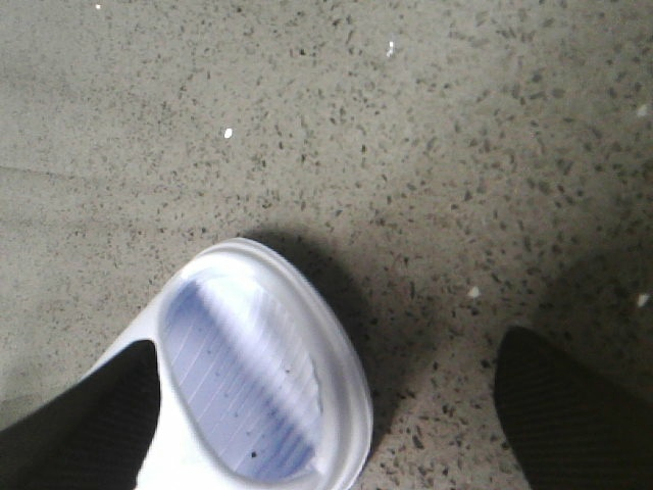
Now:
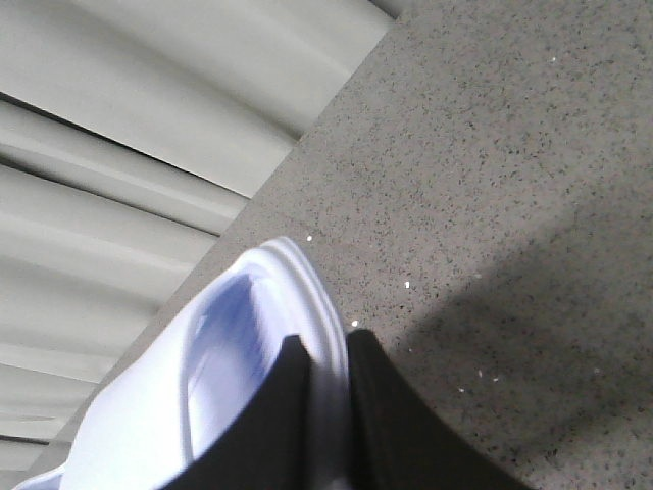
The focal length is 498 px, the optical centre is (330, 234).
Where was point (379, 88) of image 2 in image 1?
out of view
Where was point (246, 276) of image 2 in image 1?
moved
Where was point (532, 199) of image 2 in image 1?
[154, 53]
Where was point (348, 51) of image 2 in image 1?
out of view
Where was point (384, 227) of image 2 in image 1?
[44, 143]
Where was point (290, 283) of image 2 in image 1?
moved
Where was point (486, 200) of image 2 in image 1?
[118, 72]
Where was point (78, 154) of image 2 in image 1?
out of view
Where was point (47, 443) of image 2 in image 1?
out of view
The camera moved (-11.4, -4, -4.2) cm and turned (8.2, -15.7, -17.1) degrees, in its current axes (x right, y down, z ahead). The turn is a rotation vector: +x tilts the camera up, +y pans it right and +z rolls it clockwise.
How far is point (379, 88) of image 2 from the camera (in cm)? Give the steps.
In image 1: out of view, so can't triangulate
Depth by eye: about 48.1 cm
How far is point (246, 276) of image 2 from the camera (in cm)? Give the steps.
In image 1: it moved, so can't triangulate
Depth by eye: about 14.5 cm
